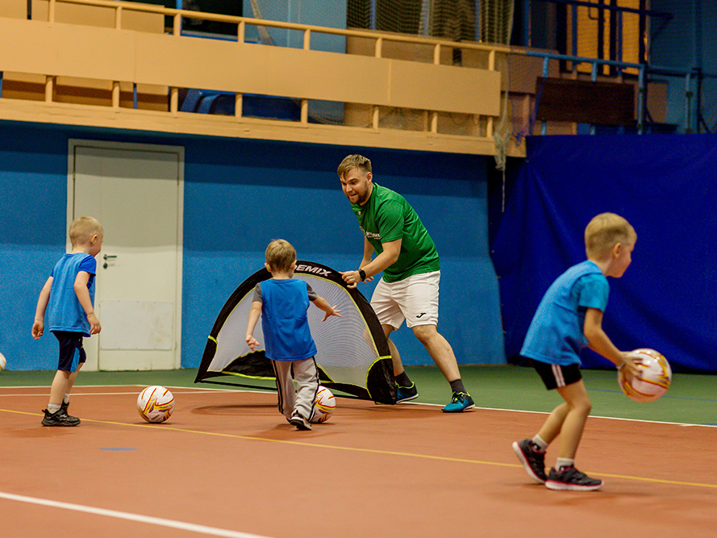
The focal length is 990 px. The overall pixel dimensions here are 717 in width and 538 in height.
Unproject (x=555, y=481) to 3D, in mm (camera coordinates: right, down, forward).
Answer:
(943, 1016, 4740)

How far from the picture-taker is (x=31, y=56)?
476 inches

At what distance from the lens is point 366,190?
333 inches

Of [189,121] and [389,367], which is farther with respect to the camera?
[189,121]

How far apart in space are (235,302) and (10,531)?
5348 mm

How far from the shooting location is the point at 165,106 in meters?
13.0

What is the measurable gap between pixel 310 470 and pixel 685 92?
36.7 feet

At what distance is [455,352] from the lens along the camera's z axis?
602 inches

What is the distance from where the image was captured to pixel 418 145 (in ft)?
46.6

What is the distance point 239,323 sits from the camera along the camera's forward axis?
358 inches

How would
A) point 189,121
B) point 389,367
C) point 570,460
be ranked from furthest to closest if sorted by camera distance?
point 189,121
point 389,367
point 570,460

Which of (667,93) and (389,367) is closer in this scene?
(389,367)

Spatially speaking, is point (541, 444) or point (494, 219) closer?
point (541, 444)

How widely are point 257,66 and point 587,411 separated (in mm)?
9428

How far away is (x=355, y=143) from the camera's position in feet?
45.2

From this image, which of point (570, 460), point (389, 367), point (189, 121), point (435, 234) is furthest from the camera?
point (435, 234)

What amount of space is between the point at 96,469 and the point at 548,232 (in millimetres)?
10916

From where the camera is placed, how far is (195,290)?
1397 centimetres

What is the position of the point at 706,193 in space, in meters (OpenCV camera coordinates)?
(4.88, -1.06, 13.84)

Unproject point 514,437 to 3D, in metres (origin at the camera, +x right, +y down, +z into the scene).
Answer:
(1.08, 1.16, 6.84)

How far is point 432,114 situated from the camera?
47.2 ft

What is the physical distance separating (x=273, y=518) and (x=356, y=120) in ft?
34.2

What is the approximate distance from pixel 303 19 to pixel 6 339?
592 cm
